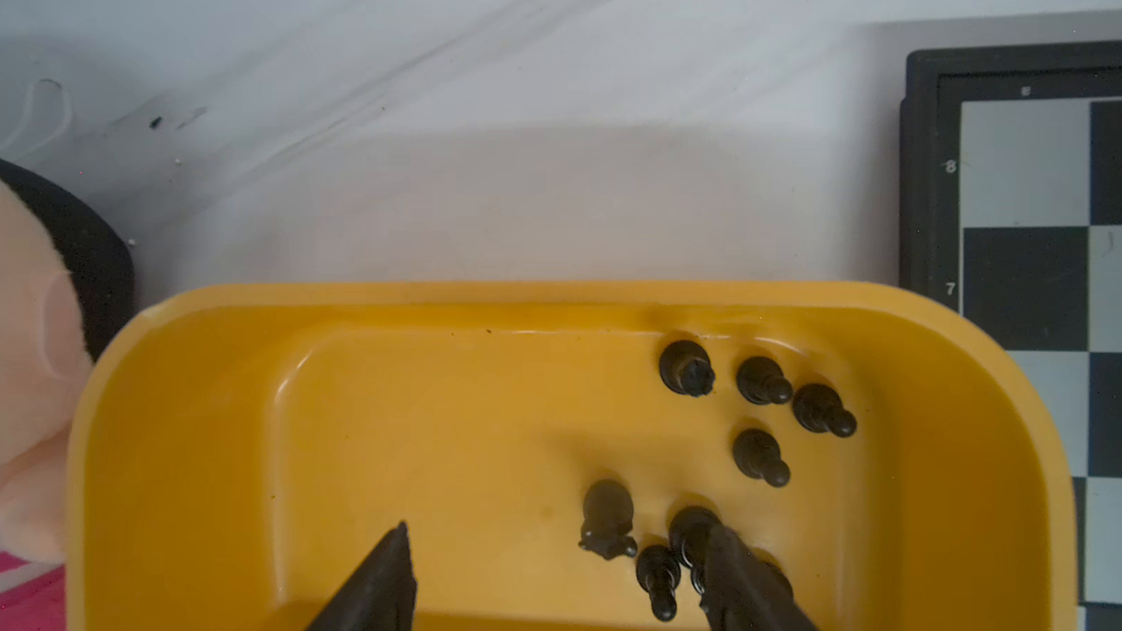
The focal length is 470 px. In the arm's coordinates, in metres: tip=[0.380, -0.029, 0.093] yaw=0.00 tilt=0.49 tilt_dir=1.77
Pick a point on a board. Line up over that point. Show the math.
Board: at (1069, 152)
Where the gripper would land: (579, 439)
Gap right in the image ≈ 0.150 m
Gap up in the image ≈ 0.089 m
Image right, in the arm's axes = (cos(yaw), sin(yaw)) = (cos(0.00), sin(0.00)) = (1.000, 0.000)
Image up, in the arm's axes = (-sin(yaw), cos(yaw)) = (0.000, 1.000)
Move = gap right × image right + gap up × image up = 0.150 × (1.000, 0.000) + 0.089 × (0.000, 1.000) = (0.150, 0.089) m
Target = tip + move = (0.380, -0.029) + (0.150, 0.089) = (0.530, 0.060) m
Length of the move = √(0.150² + 0.089²) = 0.174 m
Lined up before the move (within 0.02 m)? 0.174 ≥ 0.02, so no
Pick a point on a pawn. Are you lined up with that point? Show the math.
Pawn: at (757, 453)
Where the gripper would land: (579, 439)
Gap right in the image ≈ 0.060 m
Gap up in the image ≈ 0.000 m
Image right, in the arm's axes = (cos(yaw), sin(yaw)) = (cos(0.00), sin(0.00)) = (1.000, 0.000)
Image up, in the arm's axes = (-sin(yaw), cos(yaw)) = (0.000, 1.000)
Move = gap right × image right + gap up × image up = 0.060 × (1.000, 0.000) + 0.000 × (0.000, 1.000) = (0.060, 0.000) m
Target = tip + move = (0.380, -0.029) + (0.060, 0.000) = (0.440, -0.029) m
Length of the move = √(0.060² + 0.000²) = 0.060 m
Lined up (within 0.02 m)? 0.060 ≥ 0.02, so no
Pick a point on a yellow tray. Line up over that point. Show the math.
Yellow tray: at (289, 418)
Where the gripper would land: (579, 439)
Gap right in the image ≈ -0.114 m
Gap up in the image ≈ 0.005 m
Image right, in the arm's axes = (cos(yaw), sin(yaw)) = (cos(0.00), sin(0.00)) = (1.000, 0.000)
Image up, in the arm's axes = (-sin(yaw), cos(yaw)) = (0.000, 1.000)
Move = gap right × image right + gap up × image up = -0.114 × (1.000, 0.000) + 0.005 × (0.000, 1.000) = (-0.114, 0.005) m
Target = tip + move = (0.380, -0.029) + (-0.114, 0.005) = (0.266, -0.024) m
Length of the move = √((-0.114)² + 0.005²) = 0.114 m
Lined up before the move (within 0.02 m)? 0.114 ≥ 0.02, so no
